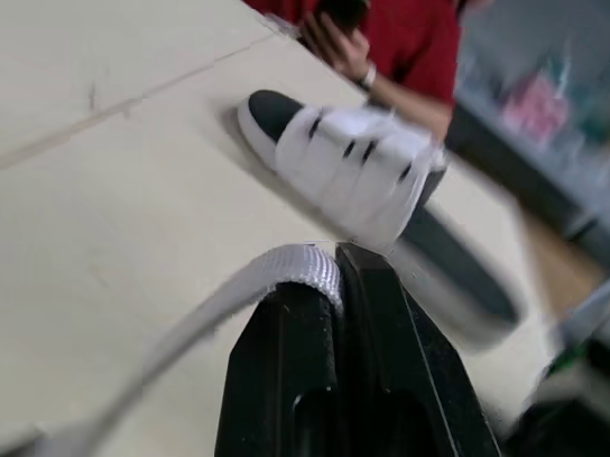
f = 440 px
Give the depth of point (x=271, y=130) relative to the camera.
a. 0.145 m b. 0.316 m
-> b
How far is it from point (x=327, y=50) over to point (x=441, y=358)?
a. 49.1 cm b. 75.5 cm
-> b
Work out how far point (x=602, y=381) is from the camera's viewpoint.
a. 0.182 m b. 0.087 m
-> a
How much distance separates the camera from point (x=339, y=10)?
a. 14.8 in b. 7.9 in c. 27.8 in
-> c
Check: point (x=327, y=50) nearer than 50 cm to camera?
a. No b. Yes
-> a
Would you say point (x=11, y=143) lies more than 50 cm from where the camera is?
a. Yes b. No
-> b
